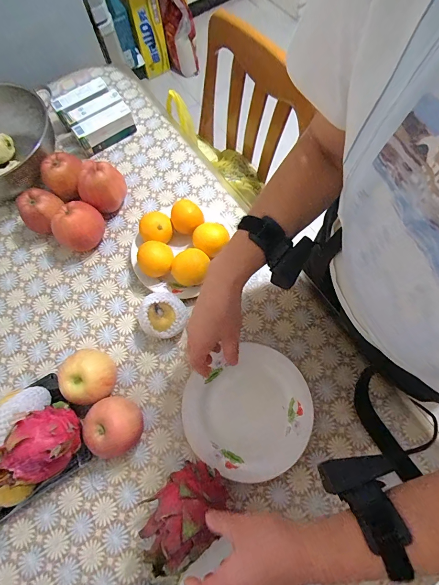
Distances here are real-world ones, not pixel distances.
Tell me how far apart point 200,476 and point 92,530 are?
0.666 feet

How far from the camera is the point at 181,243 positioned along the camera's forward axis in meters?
0.625

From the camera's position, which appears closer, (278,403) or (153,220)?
(278,403)

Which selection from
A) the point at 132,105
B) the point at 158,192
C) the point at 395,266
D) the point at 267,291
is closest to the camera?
the point at 395,266

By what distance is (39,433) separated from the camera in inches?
16.70

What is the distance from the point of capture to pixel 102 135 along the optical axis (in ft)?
2.310

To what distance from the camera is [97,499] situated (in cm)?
48.5

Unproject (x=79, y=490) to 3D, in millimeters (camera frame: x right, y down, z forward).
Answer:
(-219, 309, 493)

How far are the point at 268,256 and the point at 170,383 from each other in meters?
0.288

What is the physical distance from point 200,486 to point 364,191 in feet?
1.299

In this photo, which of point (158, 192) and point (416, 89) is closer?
point (416, 89)

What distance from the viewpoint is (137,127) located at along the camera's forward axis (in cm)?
74.0

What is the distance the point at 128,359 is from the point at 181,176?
40.7 centimetres

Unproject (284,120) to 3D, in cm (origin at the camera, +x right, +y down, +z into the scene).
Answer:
(16.7, -44.0, 80.6)

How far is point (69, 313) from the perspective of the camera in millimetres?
596

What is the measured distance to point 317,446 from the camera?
0.498 meters

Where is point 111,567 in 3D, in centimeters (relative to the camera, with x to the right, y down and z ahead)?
(-15.7, 39.8, 45.6)

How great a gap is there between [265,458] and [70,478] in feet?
1.011

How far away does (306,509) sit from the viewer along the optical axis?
46.5 centimetres

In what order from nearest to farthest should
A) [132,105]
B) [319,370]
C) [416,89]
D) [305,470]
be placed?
[416,89] < [305,470] < [319,370] < [132,105]

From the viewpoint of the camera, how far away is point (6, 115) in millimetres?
724

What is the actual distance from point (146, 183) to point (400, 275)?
579 millimetres

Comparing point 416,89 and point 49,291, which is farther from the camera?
point 49,291
